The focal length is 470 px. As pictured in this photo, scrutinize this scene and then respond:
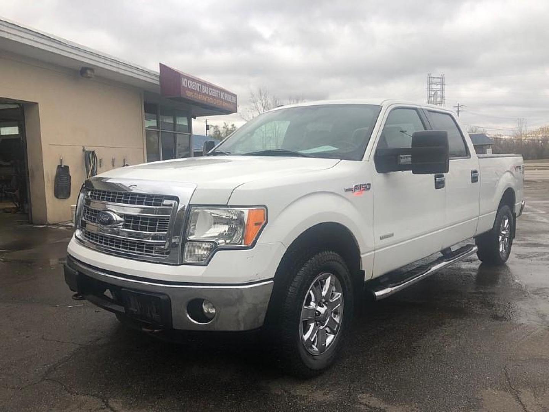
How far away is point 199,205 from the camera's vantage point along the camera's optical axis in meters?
2.72

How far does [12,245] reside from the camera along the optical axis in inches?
316

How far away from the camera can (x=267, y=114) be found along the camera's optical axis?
197 inches

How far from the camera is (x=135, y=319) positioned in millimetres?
2904

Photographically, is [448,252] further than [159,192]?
Yes

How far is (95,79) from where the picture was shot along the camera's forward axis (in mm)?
11836

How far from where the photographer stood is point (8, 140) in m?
13.6

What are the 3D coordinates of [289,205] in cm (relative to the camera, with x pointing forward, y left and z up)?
(294, -10, 0)

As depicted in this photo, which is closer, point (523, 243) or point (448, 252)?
point (448, 252)

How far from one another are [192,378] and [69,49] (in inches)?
349

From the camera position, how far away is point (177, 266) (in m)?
2.72

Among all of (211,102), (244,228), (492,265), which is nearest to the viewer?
(244,228)

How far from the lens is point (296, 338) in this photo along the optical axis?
2.94m

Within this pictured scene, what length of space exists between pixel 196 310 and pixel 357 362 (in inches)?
54.3

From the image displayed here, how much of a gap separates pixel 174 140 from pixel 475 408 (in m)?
15.6

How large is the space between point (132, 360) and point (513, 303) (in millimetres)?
3749

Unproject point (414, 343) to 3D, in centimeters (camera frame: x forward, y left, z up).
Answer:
(377, -114, -111)

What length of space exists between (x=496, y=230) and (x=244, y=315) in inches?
178

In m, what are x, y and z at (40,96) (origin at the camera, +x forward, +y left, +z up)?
(10.16, 5.09, 2.39)

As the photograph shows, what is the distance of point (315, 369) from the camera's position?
314cm

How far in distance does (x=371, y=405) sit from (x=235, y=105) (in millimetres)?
15558

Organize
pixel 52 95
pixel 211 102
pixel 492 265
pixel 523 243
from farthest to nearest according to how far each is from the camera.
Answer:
pixel 211 102, pixel 52 95, pixel 523 243, pixel 492 265
